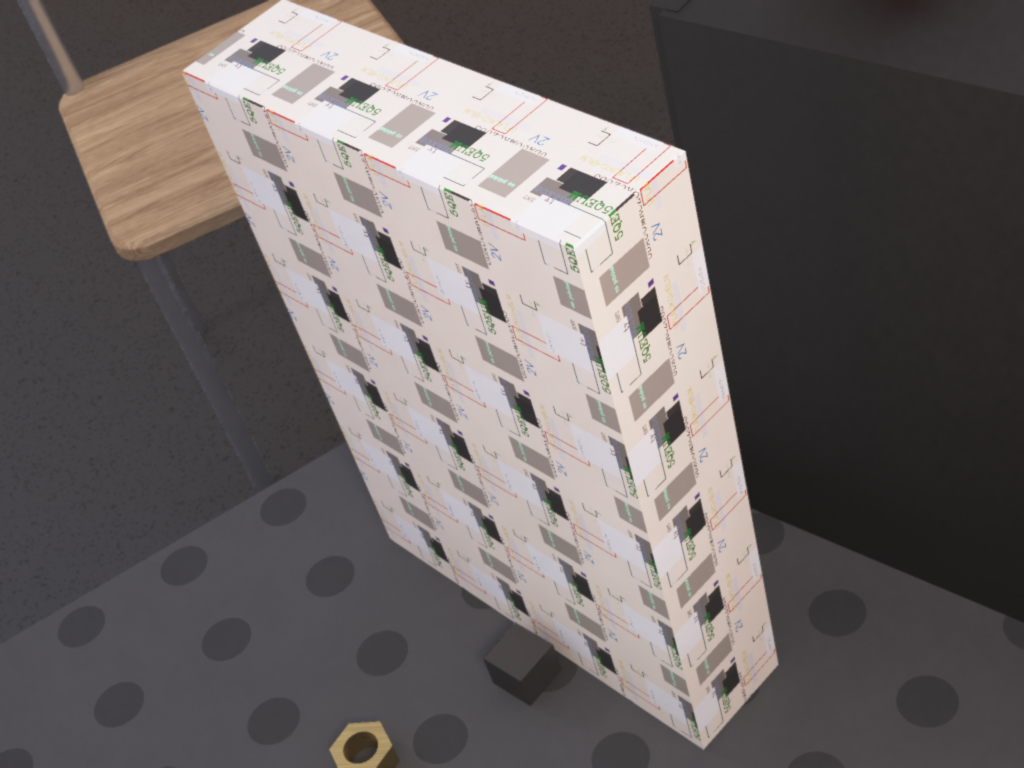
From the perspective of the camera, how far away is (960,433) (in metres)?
0.616

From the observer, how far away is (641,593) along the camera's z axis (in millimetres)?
605

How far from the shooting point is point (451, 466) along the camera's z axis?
663 millimetres

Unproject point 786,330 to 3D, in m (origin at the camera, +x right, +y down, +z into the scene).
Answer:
(0.114, -0.022, 0.641)

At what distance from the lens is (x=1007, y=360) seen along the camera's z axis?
570 millimetres

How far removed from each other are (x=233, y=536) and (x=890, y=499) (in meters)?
0.345

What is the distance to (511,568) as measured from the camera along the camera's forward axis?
0.693 metres

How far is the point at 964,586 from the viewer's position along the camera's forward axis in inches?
27.06

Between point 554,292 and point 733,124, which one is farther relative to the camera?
point 733,124

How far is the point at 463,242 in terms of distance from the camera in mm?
517

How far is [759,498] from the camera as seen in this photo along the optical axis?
2.443ft

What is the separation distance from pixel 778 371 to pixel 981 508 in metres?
0.101

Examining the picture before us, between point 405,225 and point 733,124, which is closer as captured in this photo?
point 405,225

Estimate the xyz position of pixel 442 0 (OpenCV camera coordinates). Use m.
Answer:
(-0.132, -0.729, 2.943)

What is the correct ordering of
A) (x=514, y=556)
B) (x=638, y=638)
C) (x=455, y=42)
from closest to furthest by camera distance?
(x=638, y=638)
(x=514, y=556)
(x=455, y=42)

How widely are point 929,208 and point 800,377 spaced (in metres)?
0.131

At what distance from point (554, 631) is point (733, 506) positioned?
0.457 ft
